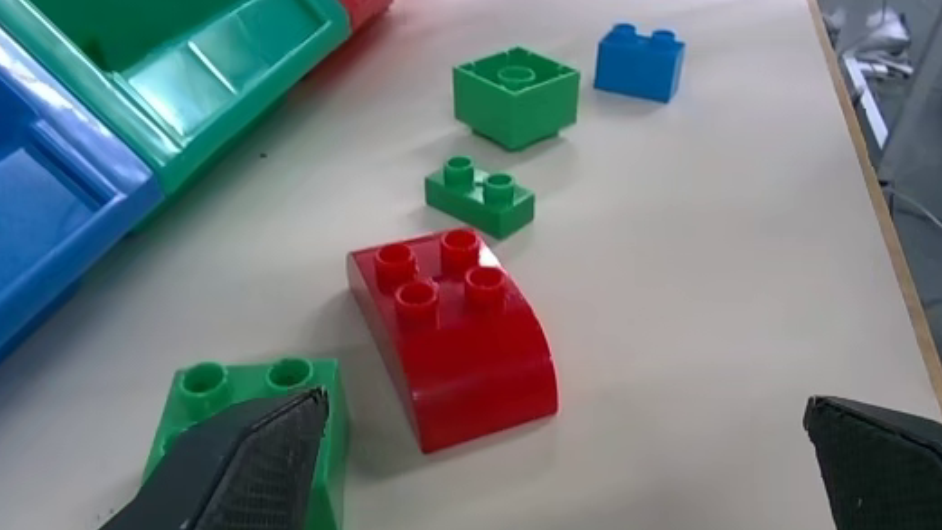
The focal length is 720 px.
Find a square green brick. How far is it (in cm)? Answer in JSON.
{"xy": [480, 198], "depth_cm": 20.4}
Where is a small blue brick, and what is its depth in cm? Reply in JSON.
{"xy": [637, 66], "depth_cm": 26.7}
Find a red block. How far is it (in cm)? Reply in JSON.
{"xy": [456, 331], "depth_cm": 14.7}
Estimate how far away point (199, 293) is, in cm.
18.4
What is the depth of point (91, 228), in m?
0.15
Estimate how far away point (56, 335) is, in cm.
17.1
